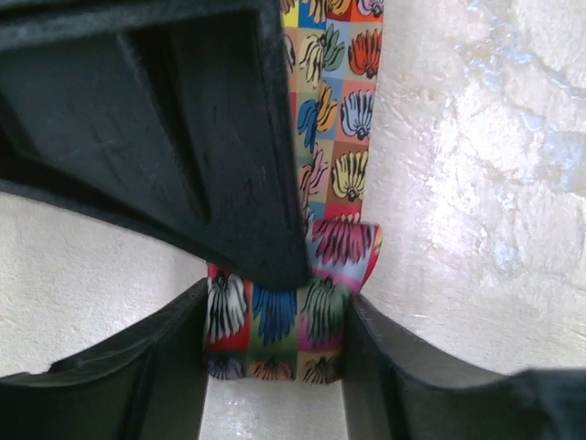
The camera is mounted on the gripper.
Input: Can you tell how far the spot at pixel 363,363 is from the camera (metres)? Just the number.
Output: 0.087
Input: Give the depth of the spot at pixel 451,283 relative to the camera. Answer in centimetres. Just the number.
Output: 15.6
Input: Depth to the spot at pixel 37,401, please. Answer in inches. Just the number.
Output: 1.7
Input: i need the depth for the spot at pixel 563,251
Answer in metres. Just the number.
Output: 0.156
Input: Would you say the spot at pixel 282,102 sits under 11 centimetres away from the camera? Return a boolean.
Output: true
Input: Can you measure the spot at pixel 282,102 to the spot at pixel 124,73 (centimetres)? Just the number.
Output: 2.6
